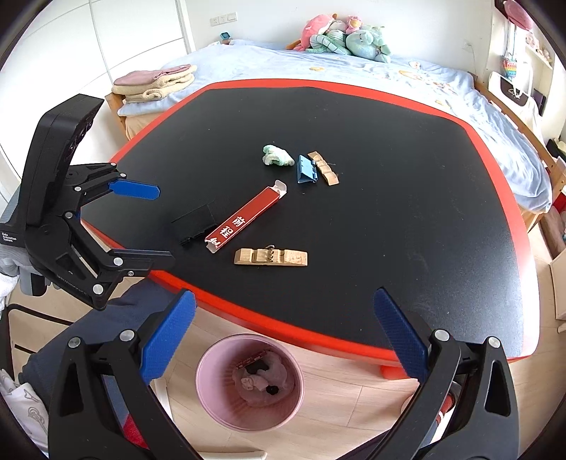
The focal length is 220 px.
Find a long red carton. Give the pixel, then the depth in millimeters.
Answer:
(244, 219), 186 millimeters

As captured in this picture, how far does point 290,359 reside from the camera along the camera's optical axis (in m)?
0.34

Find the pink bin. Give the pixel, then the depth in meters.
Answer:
[212, 400], 0.330 meters

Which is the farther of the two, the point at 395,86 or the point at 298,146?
the point at 395,86

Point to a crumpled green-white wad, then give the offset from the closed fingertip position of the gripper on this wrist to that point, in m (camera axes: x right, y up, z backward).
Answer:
(277, 155), offset (-0.006, 0.119, -0.104)

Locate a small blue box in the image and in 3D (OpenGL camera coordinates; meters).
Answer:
(306, 170), at (0.025, 0.063, -0.224)

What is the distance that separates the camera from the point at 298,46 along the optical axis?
41.52 inches

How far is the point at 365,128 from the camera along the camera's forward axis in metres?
0.29

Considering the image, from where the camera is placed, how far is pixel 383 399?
0.42 m

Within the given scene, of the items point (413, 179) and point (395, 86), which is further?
point (395, 86)

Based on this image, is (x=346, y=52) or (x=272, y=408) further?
(x=346, y=52)

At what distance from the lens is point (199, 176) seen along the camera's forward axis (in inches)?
9.89

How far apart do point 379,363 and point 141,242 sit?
0.835 feet

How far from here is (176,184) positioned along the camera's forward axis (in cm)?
24.7

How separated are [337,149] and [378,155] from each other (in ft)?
0.18

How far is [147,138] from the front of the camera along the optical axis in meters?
0.35

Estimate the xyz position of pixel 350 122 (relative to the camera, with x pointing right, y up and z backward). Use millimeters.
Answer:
(107, 167, -302)

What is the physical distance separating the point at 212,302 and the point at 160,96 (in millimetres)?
860

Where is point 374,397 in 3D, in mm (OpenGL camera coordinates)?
(255, -463, -427)

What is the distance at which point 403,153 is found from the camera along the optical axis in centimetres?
25.2

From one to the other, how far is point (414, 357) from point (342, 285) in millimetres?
98
